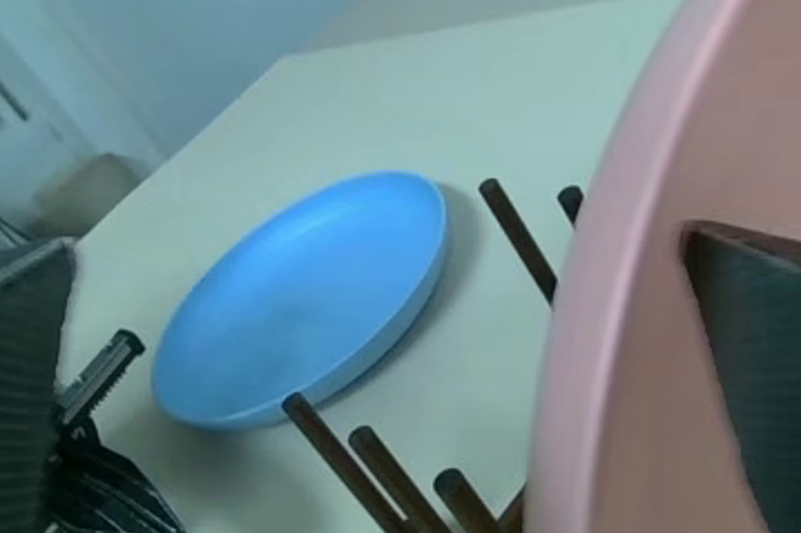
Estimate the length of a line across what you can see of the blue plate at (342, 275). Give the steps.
True span ≈ 18.6 cm
Opposite edges: (168, 411), (441, 199)
Span in the image = √((441 − 168)² + (411 − 199)²) = 346 px
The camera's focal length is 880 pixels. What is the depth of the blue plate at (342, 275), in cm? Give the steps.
Depth = focal length × true span ÷ span in the image = 880 × 18.6 ÷ 346 = 47.3 cm
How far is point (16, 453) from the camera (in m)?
0.082
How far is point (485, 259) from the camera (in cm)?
45.3
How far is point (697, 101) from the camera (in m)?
0.093
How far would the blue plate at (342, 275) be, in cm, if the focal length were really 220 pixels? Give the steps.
Depth = focal length × true span ÷ span in the image = 220 × 18.6 ÷ 346 = 11.8 cm
